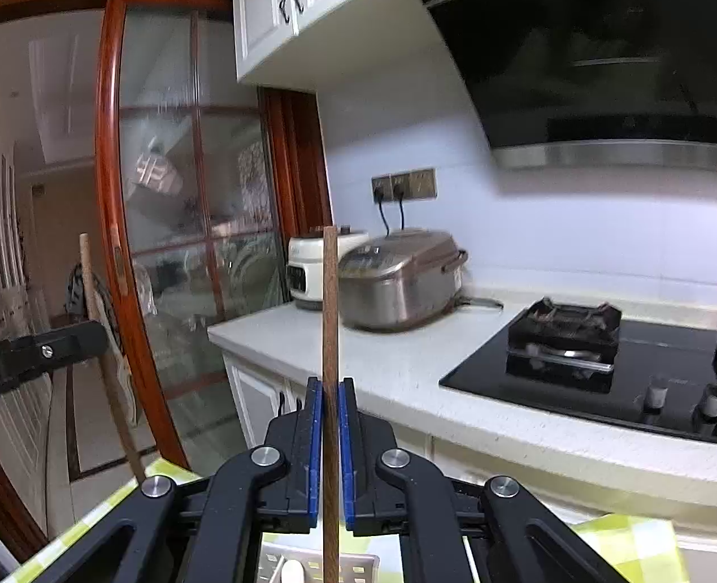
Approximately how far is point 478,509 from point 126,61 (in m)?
1.408

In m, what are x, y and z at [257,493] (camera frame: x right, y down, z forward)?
(-0.021, 0.044, 0.064)

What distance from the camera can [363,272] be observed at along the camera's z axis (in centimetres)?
78.9

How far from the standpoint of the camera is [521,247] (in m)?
0.892

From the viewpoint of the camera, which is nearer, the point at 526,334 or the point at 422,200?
the point at 526,334

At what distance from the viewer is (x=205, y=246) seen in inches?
45.52

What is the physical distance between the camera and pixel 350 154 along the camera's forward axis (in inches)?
48.99

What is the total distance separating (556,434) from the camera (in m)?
0.356

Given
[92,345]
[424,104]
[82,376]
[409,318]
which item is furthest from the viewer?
[82,376]

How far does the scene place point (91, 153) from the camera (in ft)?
10.671

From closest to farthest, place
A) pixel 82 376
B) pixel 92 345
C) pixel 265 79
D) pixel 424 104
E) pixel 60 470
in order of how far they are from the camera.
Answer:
1. pixel 92 345
2. pixel 424 104
3. pixel 265 79
4. pixel 60 470
5. pixel 82 376

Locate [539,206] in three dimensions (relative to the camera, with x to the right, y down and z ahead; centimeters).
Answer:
(48.5, -22.7, 82.5)

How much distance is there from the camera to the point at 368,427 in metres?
0.093

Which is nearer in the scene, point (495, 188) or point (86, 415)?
point (495, 188)

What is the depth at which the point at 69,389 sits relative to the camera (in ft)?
7.827

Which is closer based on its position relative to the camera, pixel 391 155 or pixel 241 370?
pixel 241 370

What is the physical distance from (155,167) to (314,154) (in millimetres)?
624

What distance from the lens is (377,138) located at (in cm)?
114.2

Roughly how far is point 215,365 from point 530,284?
1108 mm

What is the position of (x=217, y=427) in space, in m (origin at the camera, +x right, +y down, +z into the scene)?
(-0.549, 0.534, 1.220)

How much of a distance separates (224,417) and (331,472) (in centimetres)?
132.8

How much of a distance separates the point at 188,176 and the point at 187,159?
0.062 m

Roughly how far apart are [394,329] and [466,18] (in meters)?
0.735
